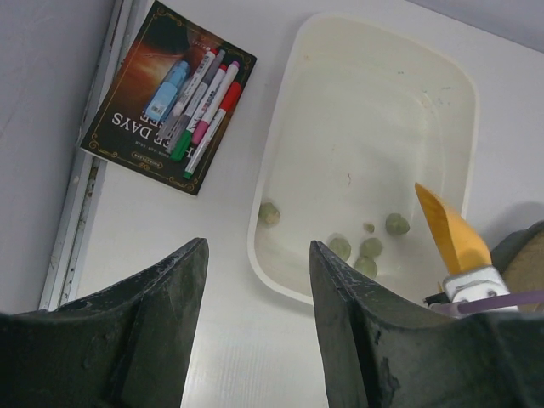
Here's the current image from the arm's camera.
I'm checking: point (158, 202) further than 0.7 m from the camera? no
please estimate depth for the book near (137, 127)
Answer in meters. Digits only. 0.407
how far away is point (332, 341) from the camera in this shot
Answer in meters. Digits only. 0.101
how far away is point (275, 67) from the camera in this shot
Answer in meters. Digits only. 0.467
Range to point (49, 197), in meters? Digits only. 0.374
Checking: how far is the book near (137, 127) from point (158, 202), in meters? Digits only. 0.095
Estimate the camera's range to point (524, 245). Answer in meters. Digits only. 0.478
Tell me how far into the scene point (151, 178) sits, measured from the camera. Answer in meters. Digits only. 0.413
